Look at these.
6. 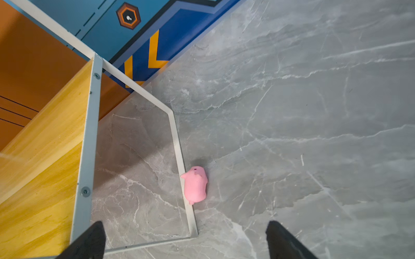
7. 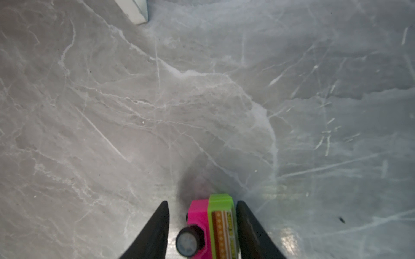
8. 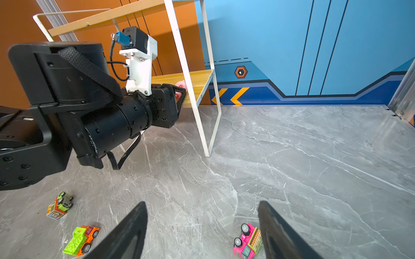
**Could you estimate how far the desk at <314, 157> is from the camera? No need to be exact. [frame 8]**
Around 34 cm.

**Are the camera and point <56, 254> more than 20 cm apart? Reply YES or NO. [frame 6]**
NO.

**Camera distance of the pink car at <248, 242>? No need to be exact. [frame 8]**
Around 23 cm.

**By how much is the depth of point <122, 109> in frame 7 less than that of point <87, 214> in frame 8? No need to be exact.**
22 cm.

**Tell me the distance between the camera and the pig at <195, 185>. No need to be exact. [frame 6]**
Around 23 cm.

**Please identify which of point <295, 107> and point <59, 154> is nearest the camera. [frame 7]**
Point <295, 107>.

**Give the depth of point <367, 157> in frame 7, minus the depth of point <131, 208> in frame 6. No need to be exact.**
-20 cm.

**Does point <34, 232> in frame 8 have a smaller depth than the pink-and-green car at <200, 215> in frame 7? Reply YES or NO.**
NO.

